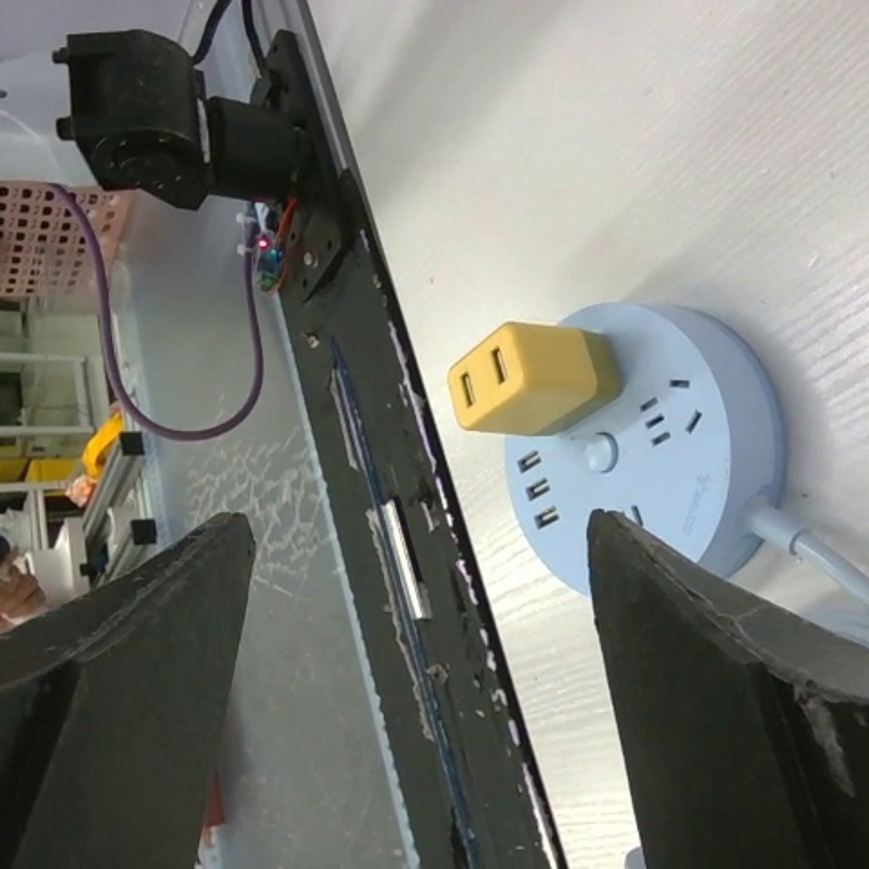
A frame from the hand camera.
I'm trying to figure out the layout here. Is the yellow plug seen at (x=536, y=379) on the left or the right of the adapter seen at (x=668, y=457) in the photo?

left

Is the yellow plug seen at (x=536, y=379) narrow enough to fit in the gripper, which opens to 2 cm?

no

